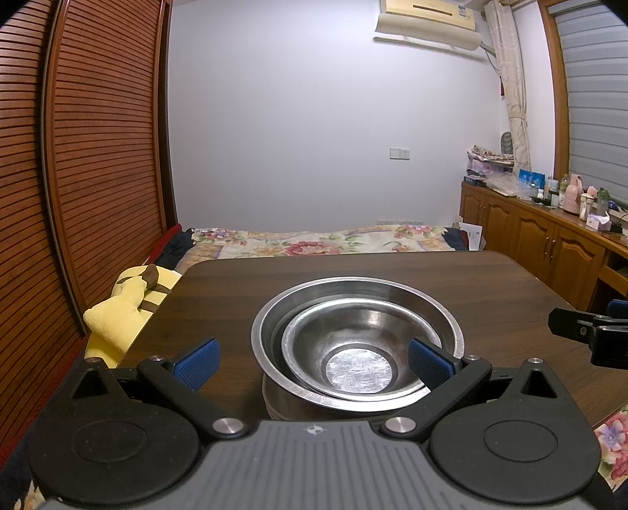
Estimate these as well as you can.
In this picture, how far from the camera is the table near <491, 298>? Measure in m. 0.410 m
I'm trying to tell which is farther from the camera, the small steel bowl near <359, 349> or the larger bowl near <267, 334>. the small steel bowl
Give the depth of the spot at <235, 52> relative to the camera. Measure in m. 1.749 m
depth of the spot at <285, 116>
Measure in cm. 200.7 cm
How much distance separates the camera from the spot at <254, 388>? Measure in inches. 10.7 in
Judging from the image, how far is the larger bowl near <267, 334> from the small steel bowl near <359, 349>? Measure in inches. 3.8 in
